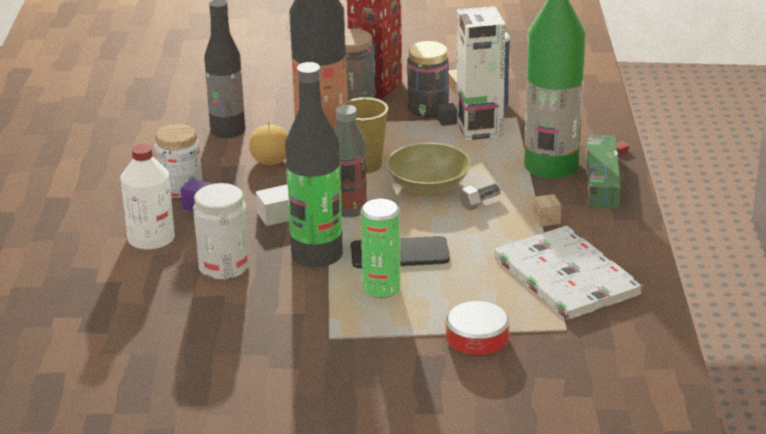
Find the distance between the can at pixel (x=477, y=328) and the camera. A rough figure will do.
2.1 metres
The bowl at pixel (x=428, y=167): less than 6 metres from camera? Yes or no?
yes
Guess how far the spot at pixel (x=589, y=73) is from the lens. A rough figure will do.
2.8 metres
which of the spot at pixel (x=575, y=192) and the spot at pixel (x=677, y=257) does the camera see from farther away
the spot at pixel (x=677, y=257)
The book at pixel (x=567, y=272) to the spot at pixel (x=677, y=257), how far? A rough figure will do.
1.7 metres
